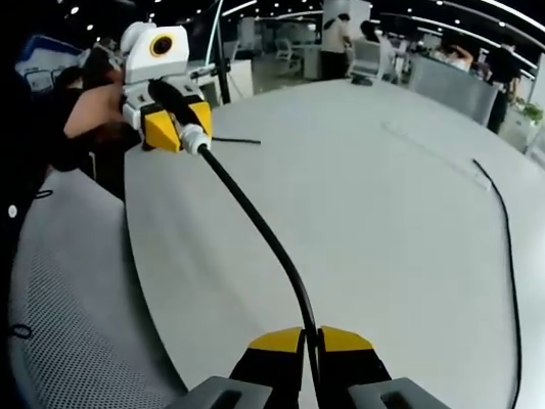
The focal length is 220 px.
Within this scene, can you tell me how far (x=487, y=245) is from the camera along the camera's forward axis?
199mm

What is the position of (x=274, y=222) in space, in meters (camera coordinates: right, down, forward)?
(0.003, 0.023, 0.278)

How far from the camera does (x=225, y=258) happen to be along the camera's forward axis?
0.25m

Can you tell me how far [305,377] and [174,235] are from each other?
241mm

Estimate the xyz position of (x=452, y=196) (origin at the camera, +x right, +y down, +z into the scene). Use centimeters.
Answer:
(30.3, -2.1, 27.7)

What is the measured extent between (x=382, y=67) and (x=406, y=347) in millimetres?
3044

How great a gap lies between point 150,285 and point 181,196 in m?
0.16

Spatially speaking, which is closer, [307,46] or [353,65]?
[353,65]

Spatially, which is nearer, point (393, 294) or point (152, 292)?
point (393, 294)

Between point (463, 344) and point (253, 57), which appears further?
point (253, 57)

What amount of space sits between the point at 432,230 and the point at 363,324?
0.551 ft

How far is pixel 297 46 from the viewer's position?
3.69 metres

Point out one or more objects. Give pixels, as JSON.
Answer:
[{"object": "cable", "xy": [264, 230]}]

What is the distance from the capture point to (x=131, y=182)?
0.41 meters

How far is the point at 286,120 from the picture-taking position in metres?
0.51

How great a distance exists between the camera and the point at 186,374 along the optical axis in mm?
152

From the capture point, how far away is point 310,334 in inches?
4.00

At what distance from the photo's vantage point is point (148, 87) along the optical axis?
192mm
